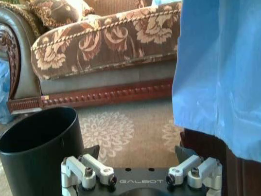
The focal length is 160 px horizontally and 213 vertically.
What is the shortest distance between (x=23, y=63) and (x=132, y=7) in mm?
1074

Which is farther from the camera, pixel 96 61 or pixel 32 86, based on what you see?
pixel 32 86

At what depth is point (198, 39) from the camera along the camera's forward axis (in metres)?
0.265

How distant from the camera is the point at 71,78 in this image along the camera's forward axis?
1.000 metres

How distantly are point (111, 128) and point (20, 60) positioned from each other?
67.8 cm

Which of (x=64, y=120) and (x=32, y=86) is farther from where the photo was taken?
(x=32, y=86)

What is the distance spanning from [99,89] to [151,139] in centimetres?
42.1

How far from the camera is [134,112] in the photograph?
1.065m

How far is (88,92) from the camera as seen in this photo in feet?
3.351

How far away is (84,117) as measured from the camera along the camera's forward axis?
110.2cm

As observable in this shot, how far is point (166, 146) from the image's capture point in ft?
2.436

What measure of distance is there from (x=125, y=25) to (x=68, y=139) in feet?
1.921

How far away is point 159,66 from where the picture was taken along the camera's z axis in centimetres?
94.2

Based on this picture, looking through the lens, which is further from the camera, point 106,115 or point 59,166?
point 106,115

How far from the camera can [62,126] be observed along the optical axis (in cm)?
57.0

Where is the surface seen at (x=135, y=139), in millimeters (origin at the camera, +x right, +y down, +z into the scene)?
(25, 162, 826)

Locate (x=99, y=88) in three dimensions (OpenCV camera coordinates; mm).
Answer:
(-201, -47, 1015)
